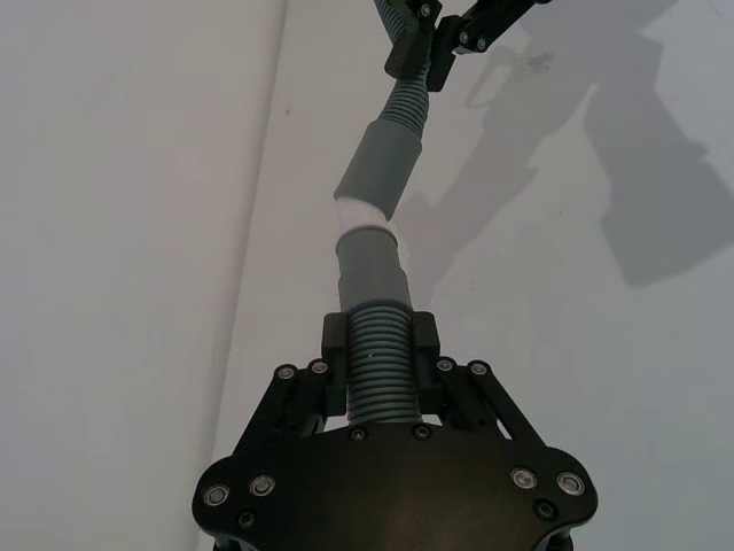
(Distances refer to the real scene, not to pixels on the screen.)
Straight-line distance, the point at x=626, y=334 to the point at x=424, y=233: 138 millimeters.
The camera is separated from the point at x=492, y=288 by 260 millimeters.
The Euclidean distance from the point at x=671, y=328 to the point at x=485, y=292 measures 92 millimeters.
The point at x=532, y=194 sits 278 millimeters from the camera.
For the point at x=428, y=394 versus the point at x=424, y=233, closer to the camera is the point at x=428, y=394.
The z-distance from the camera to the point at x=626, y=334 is 212 millimeters.
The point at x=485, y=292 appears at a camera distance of 261 millimeters.
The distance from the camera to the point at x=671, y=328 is 204 millimeters.
